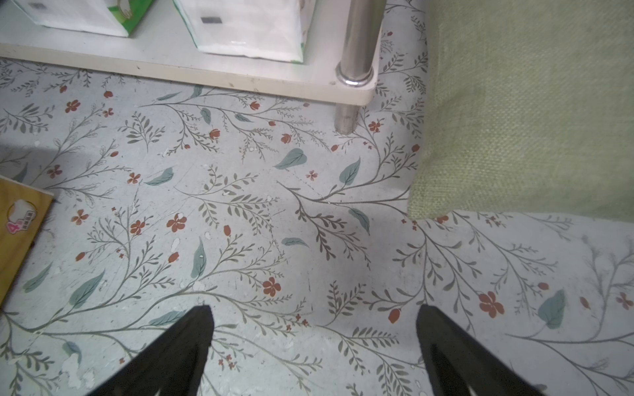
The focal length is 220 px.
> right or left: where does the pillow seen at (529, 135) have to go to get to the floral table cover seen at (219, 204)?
left
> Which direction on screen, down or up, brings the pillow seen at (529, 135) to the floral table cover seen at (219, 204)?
down
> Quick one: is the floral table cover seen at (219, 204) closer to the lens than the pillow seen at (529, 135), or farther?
farther
